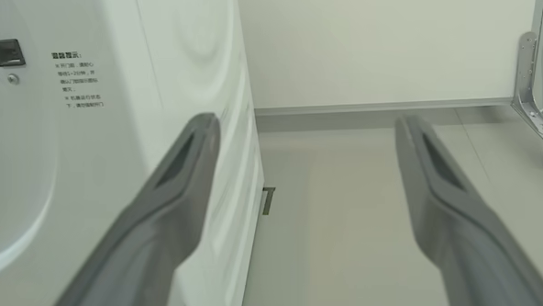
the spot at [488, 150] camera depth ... 1039 millimetres
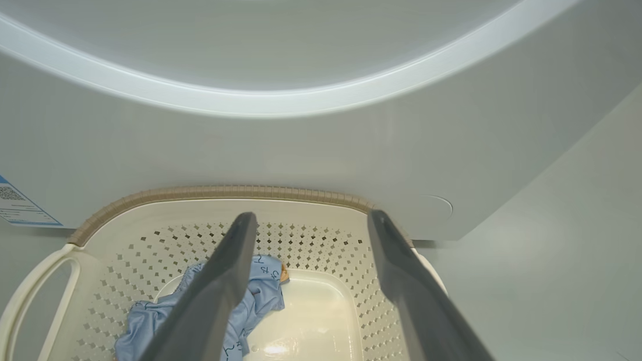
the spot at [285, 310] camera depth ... 338 millimetres
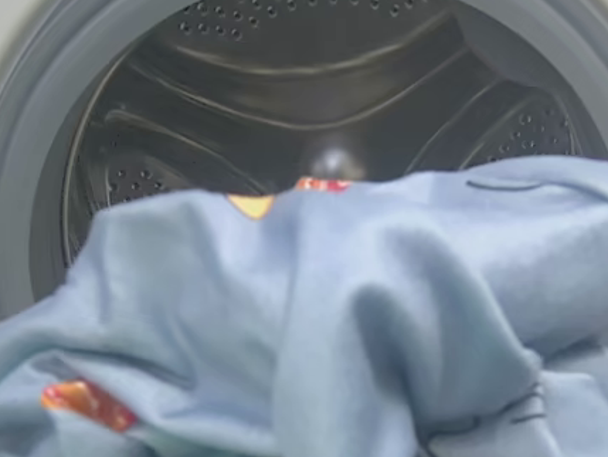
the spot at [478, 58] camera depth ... 346 millimetres
